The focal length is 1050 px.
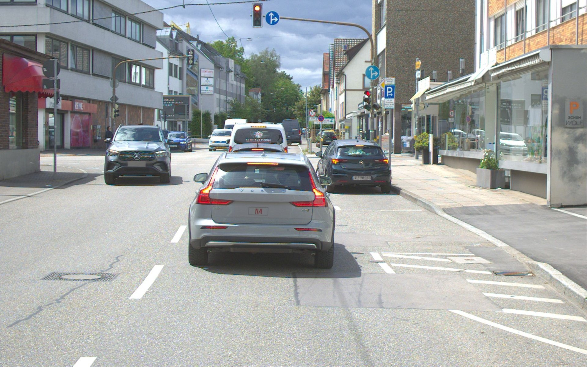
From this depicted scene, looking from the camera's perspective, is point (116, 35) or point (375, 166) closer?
point (375, 166)

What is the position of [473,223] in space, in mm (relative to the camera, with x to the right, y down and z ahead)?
(3531, 846, 20302)

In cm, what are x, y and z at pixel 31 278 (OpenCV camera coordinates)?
(-299, 113, 1205)

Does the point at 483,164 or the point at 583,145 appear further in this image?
the point at 483,164

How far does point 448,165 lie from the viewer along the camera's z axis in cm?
4045

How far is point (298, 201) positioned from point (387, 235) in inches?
225

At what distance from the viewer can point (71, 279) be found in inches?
469

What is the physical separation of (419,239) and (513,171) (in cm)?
1122

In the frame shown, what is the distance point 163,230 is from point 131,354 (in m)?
10.6

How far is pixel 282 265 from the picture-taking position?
14.0 m

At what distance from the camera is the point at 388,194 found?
28.6 m

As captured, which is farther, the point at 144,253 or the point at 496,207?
the point at 496,207

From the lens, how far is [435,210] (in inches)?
925

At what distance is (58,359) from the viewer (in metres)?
7.54

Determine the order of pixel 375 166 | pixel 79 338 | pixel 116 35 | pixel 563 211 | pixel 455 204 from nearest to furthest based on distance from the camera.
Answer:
pixel 79 338 → pixel 563 211 → pixel 455 204 → pixel 375 166 → pixel 116 35

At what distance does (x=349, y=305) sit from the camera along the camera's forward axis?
410 inches

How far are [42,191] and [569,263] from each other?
59.1 feet

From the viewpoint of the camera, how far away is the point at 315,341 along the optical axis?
27.5 feet

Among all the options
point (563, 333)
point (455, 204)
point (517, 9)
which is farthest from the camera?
point (517, 9)

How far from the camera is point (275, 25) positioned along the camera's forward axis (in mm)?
42809

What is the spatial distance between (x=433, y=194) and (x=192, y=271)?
1451 cm

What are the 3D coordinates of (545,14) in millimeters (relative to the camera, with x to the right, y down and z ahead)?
(8546, -5506, 35218)

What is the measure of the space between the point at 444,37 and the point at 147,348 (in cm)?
5363
